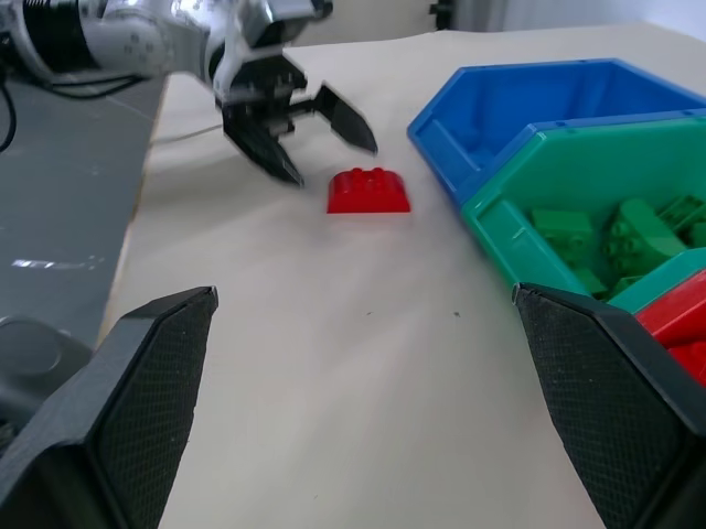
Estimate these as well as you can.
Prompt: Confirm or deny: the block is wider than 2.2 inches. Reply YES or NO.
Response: NO

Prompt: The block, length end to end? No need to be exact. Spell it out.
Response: two inches

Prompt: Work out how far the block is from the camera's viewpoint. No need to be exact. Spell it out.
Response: thirteen inches

